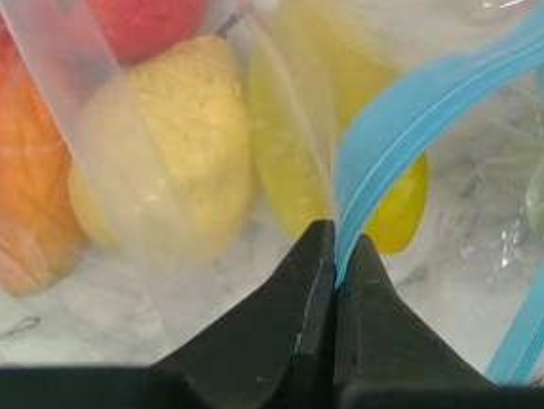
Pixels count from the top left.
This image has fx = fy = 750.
distance from camera to the zipper at (451, 84)? Use mm.
Approximately 136mm.
